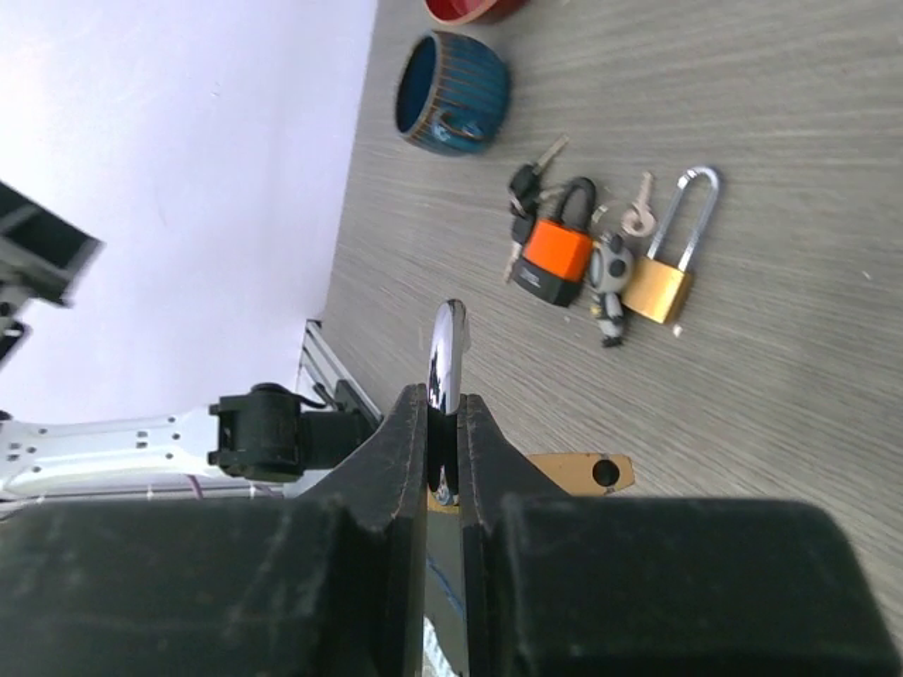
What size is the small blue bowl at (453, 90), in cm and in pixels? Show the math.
Real span: about 8.3 cm
Edges: (435, 153), (471, 37)
Apparent span = sqrt((471 - 435)^2 + (153 - 37)^2) = 121 px
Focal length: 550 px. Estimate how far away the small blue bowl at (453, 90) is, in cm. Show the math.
Depth = focal length * real span / apparent span = 550 * 8.3 / 121 = 37.7 cm
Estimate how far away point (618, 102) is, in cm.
30.9
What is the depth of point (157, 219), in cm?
71.9
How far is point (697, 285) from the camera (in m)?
0.26
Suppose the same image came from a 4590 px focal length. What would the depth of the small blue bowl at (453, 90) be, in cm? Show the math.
Depth = focal length * real span / apparent span = 4590 * 8.3 / 121 = 314.9 cm
